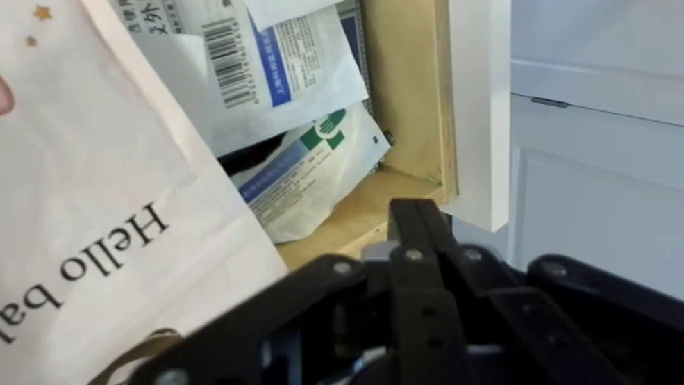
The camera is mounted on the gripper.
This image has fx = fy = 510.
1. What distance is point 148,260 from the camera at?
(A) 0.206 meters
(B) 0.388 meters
A
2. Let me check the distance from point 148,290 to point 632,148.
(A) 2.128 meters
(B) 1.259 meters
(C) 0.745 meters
B
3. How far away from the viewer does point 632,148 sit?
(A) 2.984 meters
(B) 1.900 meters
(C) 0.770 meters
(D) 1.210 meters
D
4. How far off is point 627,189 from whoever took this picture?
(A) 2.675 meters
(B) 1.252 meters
B
